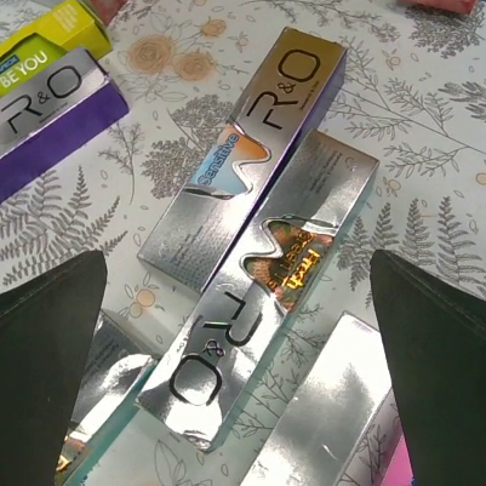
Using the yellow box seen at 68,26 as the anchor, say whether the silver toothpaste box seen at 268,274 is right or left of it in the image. right
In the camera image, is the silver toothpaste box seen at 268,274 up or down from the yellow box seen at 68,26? down
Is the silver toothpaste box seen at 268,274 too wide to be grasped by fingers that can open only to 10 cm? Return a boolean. False
